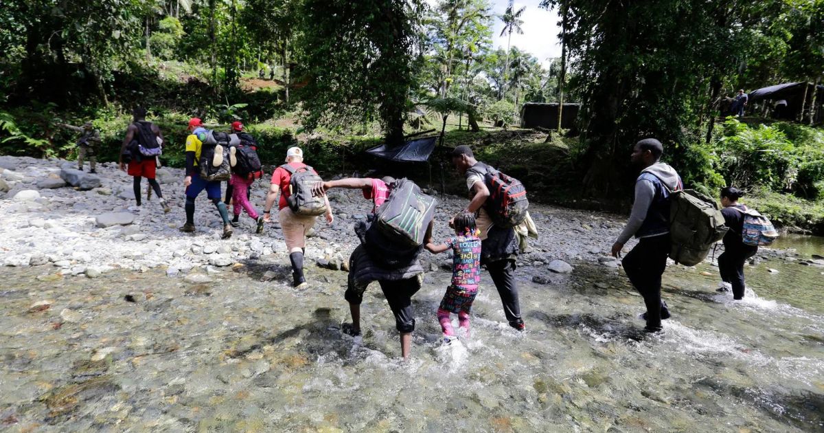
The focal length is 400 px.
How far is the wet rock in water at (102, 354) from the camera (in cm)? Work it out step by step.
Edge pixels: (90, 359), (115, 347)
Physical span ≈ 25.7 cm
Apparent span = sqrt((115 - 90)^2 + (359 - 347)^2) = 28 px
Depth = focal length * physical span / apparent span = 400 * 25.7 / 28 = 367.1 cm
